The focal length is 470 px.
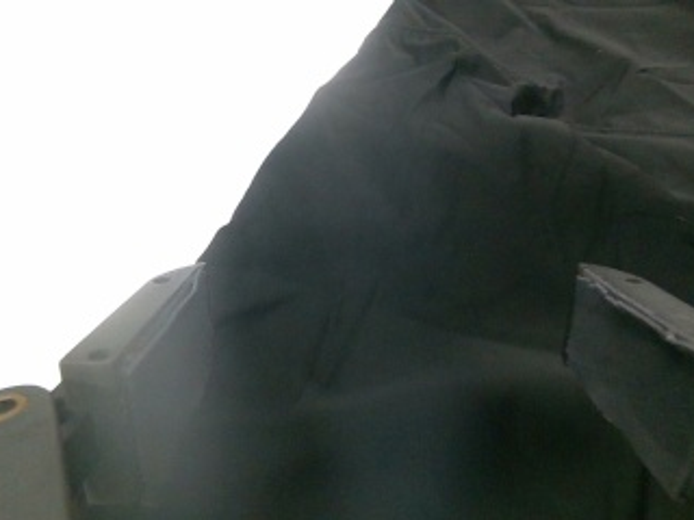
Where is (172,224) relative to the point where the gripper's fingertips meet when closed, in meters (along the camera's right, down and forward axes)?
(-0.070, -0.019, 0.051)

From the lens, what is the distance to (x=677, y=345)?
0.222 feet

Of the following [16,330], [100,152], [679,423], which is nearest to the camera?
[679,423]

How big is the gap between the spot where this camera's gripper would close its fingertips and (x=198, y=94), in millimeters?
133

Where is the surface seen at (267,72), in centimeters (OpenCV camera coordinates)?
(-3.4, -8.1, 20.4)

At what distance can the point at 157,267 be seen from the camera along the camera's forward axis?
0.154 metres

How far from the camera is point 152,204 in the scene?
0.167 m

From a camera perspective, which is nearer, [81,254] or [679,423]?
[679,423]

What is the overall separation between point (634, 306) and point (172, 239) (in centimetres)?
13.6

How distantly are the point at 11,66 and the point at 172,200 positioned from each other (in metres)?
0.111

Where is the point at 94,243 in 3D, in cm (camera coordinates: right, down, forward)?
(-8.5, -0.5, 15.8)

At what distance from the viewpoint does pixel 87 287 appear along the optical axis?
0.492 ft

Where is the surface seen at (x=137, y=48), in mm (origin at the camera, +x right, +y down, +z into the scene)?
(-94, -95, 210)

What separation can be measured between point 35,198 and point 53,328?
0.178 feet

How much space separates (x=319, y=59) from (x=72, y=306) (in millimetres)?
143

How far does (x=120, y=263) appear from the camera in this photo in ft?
0.507

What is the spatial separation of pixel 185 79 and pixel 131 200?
0.065m

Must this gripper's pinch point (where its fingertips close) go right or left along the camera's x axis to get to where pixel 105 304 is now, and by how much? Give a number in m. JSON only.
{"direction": "left", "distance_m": 0.085}

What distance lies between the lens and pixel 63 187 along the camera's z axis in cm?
17.0

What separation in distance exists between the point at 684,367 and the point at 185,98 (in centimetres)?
19.0

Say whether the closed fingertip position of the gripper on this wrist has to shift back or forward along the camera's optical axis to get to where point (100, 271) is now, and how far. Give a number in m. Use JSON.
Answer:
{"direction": "forward", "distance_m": 0.040}

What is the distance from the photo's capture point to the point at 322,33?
0.721ft

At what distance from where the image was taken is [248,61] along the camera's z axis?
0.207 m

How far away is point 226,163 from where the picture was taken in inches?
6.99

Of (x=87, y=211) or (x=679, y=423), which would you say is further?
(x=87, y=211)

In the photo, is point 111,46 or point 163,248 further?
point 111,46

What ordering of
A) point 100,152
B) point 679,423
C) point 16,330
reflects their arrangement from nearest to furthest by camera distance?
1. point 679,423
2. point 16,330
3. point 100,152
